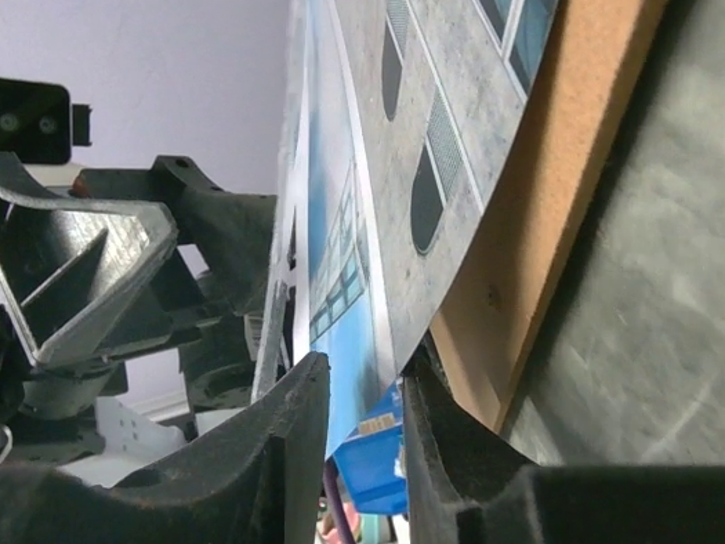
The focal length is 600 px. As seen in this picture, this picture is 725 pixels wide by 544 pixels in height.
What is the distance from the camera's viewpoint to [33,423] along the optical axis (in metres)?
0.347

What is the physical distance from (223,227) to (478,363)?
0.177 meters

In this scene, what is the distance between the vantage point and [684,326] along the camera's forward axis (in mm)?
62

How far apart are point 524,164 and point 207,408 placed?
1.110 ft

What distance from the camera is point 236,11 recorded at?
573 mm

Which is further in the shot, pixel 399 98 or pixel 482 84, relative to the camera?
pixel 399 98

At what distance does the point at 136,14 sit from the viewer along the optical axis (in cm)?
56.1

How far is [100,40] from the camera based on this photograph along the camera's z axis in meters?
0.567

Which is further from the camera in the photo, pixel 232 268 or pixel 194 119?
pixel 194 119

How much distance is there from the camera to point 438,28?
9.6 centimetres

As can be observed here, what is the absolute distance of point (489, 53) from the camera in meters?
0.078

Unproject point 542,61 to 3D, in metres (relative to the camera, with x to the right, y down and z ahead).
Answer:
(0.020, -0.023, 0.066)

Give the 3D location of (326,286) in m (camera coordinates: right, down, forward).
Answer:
(-0.011, 0.004, 0.181)

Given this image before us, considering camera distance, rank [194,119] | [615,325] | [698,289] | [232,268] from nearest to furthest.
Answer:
1. [698,289]
2. [615,325]
3. [232,268]
4. [194,119]

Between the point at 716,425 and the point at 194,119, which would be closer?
the point at 716,425

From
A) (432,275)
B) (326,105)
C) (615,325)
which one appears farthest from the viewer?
(326,105)

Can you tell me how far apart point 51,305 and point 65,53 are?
43.4cm

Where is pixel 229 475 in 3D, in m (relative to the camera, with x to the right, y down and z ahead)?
(-0.016, 0.024, 0.071)

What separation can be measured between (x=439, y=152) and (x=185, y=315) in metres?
0.215

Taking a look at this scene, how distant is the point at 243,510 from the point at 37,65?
0.622 m

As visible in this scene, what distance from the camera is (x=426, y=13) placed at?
10.2 centimetres

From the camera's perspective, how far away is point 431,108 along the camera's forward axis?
103 mm

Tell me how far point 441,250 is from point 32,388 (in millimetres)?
296
